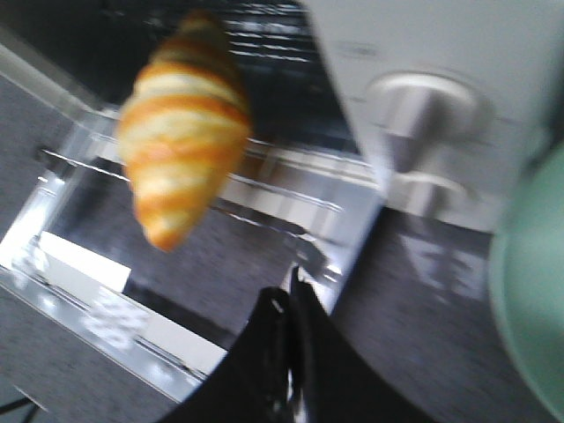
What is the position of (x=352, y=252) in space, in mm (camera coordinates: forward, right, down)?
(247, 42, 29)

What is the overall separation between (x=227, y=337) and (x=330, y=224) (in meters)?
0.111

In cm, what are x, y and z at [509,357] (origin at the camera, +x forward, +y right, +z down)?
(23.6, 12.4, 8.4)

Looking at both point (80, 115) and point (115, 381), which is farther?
point (80, 115)

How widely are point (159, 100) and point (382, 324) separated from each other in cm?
18.3

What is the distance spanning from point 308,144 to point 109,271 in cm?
18.9

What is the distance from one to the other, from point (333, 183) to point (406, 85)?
14.0cm

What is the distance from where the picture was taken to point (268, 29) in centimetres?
34.0

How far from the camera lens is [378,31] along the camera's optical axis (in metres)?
0.113

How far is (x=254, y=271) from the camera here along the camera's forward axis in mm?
309

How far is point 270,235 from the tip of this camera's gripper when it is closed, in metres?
0.199

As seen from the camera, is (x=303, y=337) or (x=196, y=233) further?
(x=196, y=233)

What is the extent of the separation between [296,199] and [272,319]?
183mm

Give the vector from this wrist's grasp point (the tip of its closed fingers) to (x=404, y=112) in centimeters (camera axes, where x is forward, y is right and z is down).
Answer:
(1.1, 3.4, -5.8)

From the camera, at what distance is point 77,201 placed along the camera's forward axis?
1.312 feet

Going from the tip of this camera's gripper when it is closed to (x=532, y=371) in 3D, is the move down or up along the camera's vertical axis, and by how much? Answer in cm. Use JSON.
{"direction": "down", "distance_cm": 4.9}

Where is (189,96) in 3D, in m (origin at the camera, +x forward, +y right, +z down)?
(0.228, -0.047, -0.055)

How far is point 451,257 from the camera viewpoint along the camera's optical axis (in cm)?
26.4

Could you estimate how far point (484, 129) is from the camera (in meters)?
0.139

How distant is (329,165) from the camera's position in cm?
26.8

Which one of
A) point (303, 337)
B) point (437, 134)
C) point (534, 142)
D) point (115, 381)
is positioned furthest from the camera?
point (115, 381)

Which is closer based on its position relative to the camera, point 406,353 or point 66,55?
point 406,353

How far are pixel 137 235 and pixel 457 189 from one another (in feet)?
0.860

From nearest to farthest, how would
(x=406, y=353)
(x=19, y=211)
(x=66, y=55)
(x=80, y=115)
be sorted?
(x=406, y=353) → (x=66, y=55) → (x=80, y=115) → (x=19, y=211)

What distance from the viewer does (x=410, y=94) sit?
127mm

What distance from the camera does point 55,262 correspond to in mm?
343

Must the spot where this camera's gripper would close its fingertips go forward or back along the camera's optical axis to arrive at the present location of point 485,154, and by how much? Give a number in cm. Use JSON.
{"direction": "forward", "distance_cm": 3.9}
